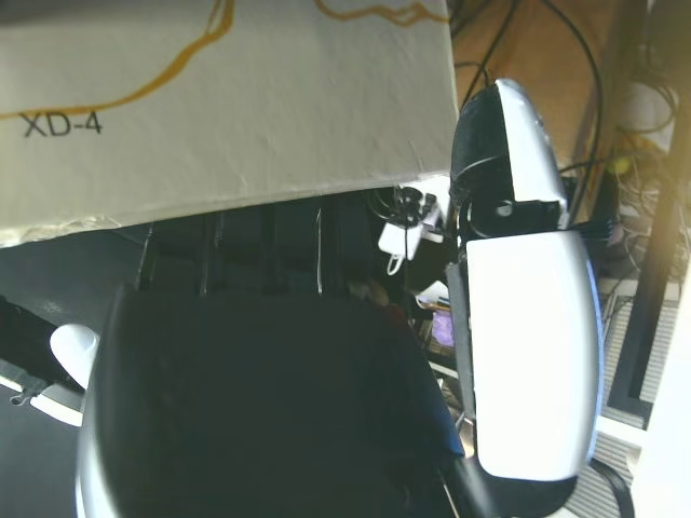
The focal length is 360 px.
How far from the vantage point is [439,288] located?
86.2 cm

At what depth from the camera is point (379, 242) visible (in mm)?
775

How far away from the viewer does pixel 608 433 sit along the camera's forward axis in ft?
2.061

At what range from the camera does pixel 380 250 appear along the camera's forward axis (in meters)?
0.781
